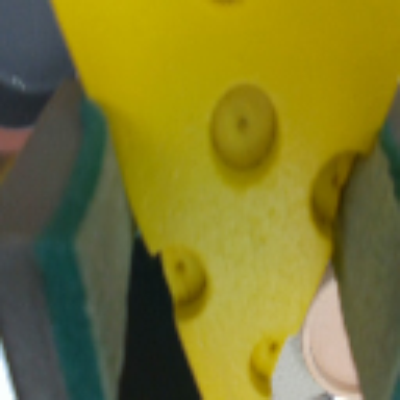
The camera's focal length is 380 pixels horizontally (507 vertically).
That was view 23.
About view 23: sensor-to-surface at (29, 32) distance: 26.9 cm
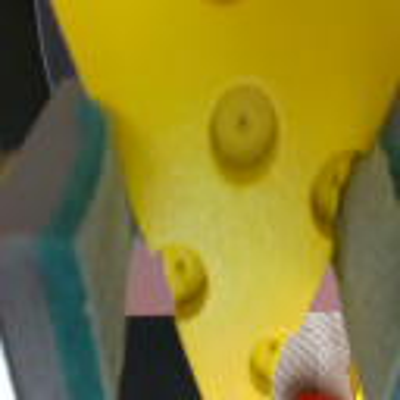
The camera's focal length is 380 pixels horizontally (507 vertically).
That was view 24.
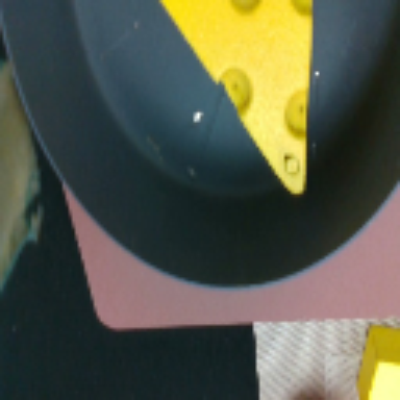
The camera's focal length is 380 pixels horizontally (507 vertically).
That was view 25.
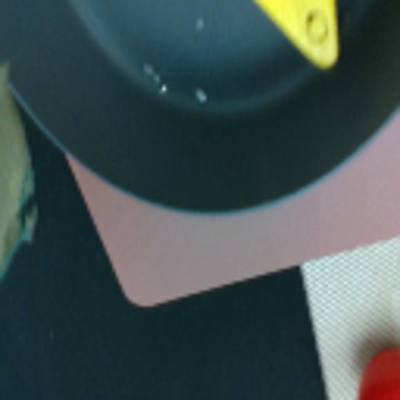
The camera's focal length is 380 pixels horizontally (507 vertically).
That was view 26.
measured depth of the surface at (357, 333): 21.9 cm
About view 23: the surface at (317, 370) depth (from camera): 43.1 cm
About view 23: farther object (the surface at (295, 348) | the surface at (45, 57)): the surface at (295, 348)
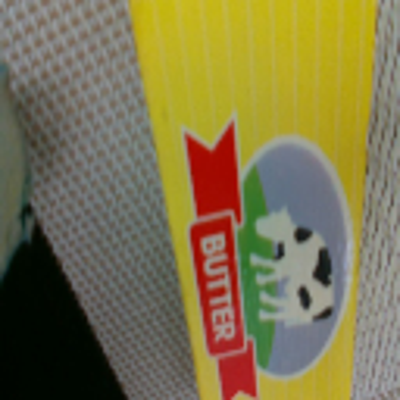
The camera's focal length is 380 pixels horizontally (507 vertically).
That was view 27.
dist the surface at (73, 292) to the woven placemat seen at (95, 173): 2.7 cm
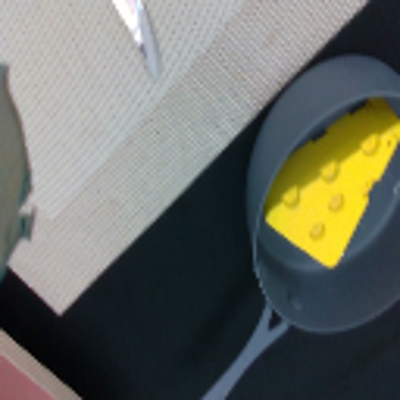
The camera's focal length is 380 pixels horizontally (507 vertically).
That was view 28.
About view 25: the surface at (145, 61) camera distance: 13.4 cm
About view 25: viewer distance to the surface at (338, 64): 12.7 cm
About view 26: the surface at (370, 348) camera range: 22.6 cm
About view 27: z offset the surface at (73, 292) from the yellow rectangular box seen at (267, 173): 3.7 cm
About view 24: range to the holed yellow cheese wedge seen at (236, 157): 7.2 cm
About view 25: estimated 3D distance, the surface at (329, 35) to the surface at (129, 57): 6.7 cm
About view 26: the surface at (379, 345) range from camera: 22.4 cm
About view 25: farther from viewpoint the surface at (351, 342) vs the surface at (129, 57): the surface at (351, 342)
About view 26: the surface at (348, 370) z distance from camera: 23.5 cm
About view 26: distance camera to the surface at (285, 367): 23.2 cm
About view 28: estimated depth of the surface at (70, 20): 19.8 cm
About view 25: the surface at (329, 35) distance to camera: 12.5 cm
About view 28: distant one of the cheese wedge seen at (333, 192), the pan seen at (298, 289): the pan
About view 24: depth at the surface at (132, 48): 6.4 cm
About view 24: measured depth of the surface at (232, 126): 7.0 cm
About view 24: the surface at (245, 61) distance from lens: 6.4 cm
